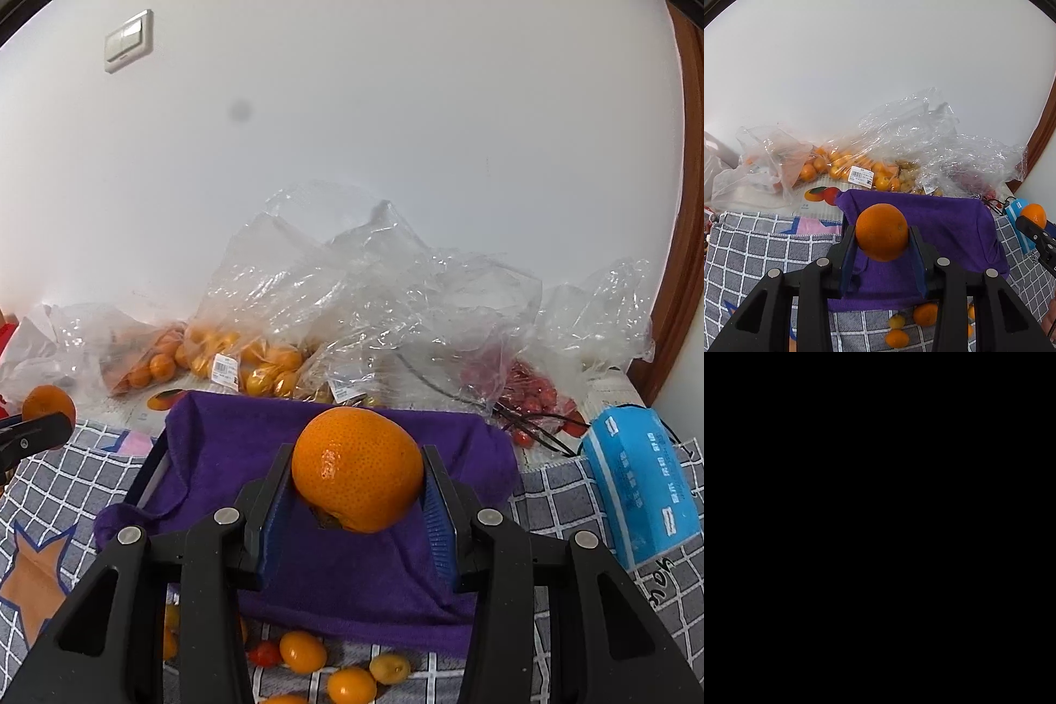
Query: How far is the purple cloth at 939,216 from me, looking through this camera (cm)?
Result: Approximately 34.2 cm.
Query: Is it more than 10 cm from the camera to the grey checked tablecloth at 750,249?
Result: yes
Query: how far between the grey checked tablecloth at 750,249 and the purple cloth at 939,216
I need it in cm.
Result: 38.9 cm
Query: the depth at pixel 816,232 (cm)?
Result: Approximately 26.9 cm.
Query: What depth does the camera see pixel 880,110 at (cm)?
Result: The camera is 30.6 cm from pixel 880,110.
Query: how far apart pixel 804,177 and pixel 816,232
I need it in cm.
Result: Estimated: 13.3 cm.
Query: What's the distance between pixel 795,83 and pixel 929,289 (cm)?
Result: I get 41.4 cm.
